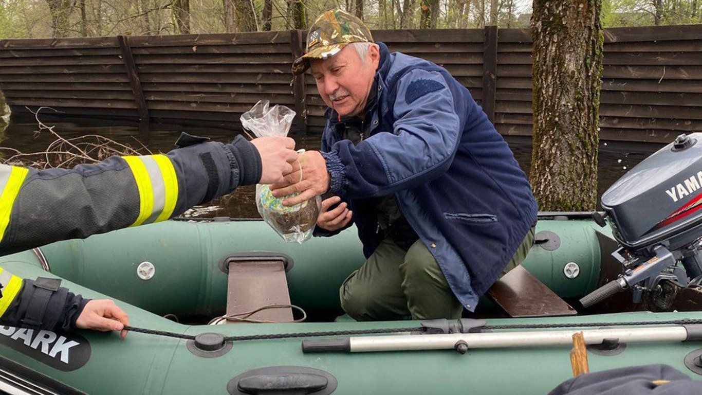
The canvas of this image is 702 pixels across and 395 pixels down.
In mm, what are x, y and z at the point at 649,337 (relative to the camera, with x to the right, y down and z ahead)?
(979, 457, 2178)

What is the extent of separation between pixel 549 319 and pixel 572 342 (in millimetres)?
286

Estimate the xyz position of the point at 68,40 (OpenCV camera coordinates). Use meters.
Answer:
(-4.85, -2.69, 11.40)

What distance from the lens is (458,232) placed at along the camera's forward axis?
243cm

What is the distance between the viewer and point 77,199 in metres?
1.51

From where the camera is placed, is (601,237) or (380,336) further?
(601,237)

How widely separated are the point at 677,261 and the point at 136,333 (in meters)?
2.07

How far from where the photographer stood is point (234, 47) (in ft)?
33.2

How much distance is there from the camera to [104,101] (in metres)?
11.6

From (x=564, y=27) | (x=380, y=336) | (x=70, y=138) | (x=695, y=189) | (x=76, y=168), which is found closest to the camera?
(x=76, y=168)

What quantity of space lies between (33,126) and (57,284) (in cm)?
984

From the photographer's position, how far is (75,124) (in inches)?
442

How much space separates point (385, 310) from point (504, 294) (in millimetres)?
498

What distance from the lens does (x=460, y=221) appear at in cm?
244

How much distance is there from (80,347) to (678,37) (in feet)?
25.5

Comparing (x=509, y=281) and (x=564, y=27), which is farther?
(x=564, y=27)

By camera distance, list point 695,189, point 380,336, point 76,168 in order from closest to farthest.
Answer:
point 76,168 → point 380,336 → point 695,189

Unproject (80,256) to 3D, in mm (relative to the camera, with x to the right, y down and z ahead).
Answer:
(-1204, 265, 2965)

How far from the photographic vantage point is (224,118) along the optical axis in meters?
10.7

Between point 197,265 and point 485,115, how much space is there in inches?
59.5

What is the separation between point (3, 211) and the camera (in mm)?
1445

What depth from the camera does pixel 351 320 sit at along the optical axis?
298 cm
